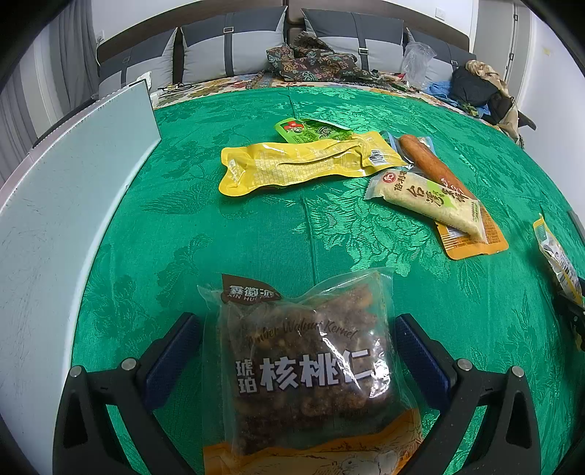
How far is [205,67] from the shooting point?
0.784 metres

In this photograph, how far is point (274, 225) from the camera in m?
0.153

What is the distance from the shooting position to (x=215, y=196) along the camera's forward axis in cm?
17.2

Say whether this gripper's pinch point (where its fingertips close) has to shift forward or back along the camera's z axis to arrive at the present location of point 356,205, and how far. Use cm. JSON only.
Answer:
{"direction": "forward", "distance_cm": 3.4}

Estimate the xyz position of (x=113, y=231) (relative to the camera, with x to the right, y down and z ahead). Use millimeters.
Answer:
(-165, -18, 153)

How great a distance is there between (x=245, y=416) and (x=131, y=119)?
0.974 feet

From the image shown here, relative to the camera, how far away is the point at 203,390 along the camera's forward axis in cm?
9.0

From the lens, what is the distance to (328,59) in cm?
65.8

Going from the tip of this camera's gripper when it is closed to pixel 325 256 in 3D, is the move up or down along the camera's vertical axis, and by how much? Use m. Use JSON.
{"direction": "up", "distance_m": 0.032}

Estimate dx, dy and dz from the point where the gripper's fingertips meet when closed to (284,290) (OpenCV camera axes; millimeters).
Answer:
(-6, -13, -5)

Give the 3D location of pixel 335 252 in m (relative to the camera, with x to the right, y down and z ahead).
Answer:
(0.025, 0.001, 0.140)

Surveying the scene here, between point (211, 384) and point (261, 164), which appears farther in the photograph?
point (261, 164)

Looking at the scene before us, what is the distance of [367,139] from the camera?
20.0 cm

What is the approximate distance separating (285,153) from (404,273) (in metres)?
0.130

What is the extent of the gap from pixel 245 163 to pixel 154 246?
0.093m

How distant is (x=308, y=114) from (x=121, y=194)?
262 mm

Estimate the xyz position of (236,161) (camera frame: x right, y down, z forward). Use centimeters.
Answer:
(-4.7, -7.1, 16.4)

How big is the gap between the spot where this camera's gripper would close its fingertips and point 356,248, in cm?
5.5

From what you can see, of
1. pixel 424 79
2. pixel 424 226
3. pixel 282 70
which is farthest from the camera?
pixel 424 79

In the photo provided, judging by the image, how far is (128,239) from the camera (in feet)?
0.484

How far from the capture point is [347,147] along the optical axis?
0.176 m

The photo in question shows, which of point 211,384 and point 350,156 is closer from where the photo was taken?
point 211,384

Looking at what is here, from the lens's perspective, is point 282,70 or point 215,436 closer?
point 215,436

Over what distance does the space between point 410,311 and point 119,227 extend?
0.772 ft

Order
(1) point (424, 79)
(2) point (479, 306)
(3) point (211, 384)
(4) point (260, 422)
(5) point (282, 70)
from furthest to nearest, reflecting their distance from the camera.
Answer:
1. (1) point (424, 79)
2. (5) point (282, 70)
3. (2) point (479, 306)
4. (3) point (211, 384)
5. (4) point (260, 422)

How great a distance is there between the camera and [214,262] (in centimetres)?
13.6

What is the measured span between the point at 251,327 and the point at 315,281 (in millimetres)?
53
